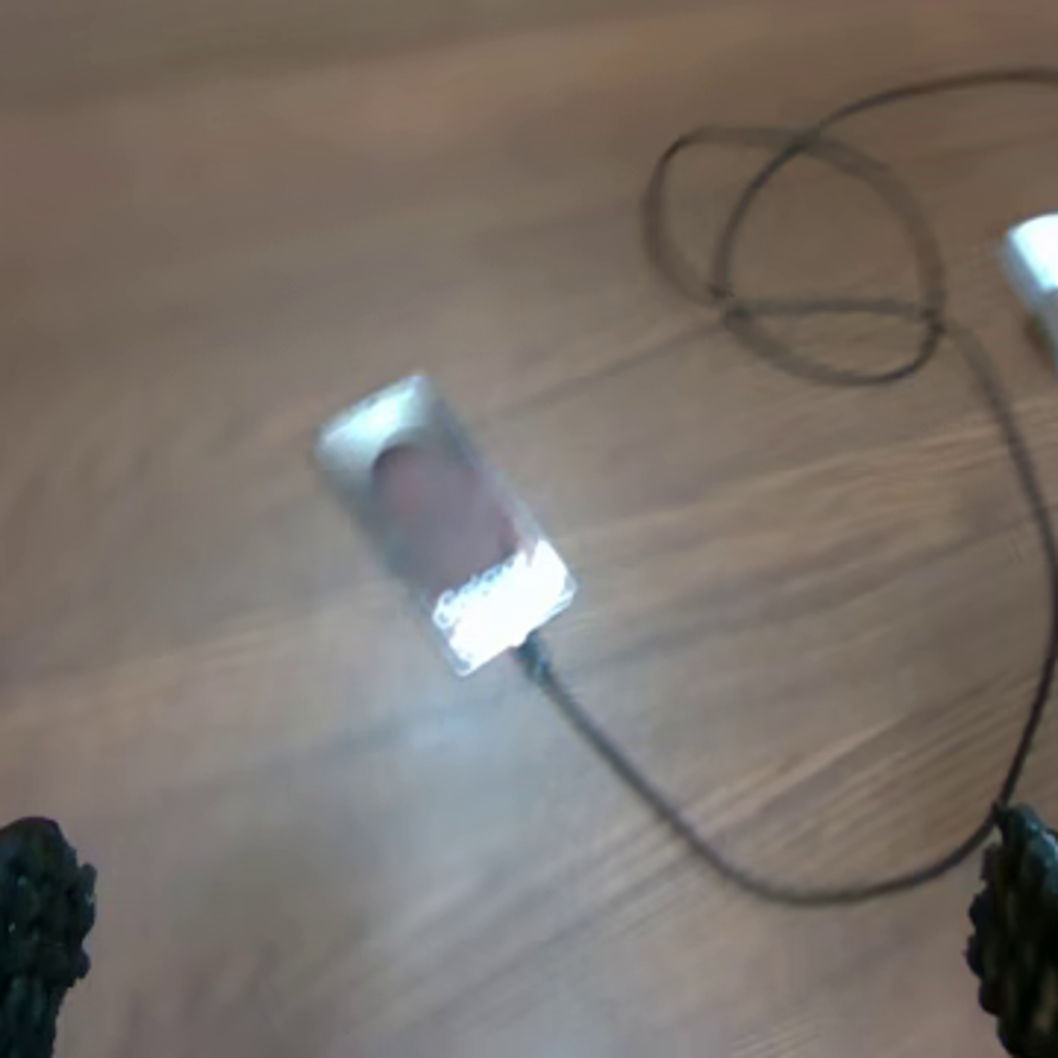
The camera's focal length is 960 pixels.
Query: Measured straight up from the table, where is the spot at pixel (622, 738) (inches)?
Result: 0.0 inches
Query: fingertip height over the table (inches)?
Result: 17.1 inches
